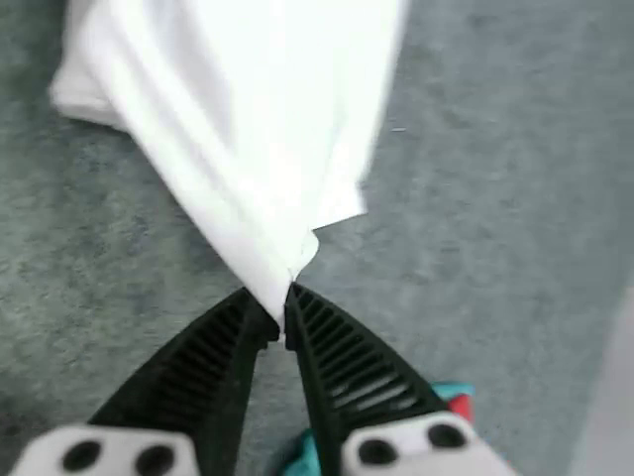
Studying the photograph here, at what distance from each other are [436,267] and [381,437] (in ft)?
0.656

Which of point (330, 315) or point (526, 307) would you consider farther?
point (526, 307)

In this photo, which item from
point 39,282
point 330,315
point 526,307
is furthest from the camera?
point 526,307

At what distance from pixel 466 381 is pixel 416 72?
216 mm

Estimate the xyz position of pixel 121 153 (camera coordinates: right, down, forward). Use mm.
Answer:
(-67, -28, 159)

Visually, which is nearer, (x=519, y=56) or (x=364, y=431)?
(x=364, y=431)

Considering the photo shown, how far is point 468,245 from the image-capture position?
27.6cm

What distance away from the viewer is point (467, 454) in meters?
0.072

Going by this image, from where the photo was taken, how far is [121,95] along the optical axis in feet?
0.408

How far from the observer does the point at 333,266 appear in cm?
22.3

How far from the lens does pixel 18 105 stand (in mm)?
139

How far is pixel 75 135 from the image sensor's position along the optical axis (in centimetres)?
15.0

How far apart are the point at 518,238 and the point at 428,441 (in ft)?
0.847

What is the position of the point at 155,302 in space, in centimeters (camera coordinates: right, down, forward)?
(-6.3, 2.8, 18.1)

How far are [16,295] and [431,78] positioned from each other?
0.199 meters

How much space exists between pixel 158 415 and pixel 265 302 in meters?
0.051

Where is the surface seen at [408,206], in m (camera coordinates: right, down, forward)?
(0.052, -0.014, 0.239)

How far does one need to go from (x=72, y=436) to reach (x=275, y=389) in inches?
6.35

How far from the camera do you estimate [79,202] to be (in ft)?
0.512

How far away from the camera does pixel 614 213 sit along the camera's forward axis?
0.366 metres

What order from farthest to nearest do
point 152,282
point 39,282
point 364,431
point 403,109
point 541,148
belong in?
1. point 541,148
2. point 403,109
3. point 152,282
4. point 39,282
5. point 364,431

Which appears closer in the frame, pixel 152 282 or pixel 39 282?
pixel 39 282

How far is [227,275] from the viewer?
19.5 centimetres
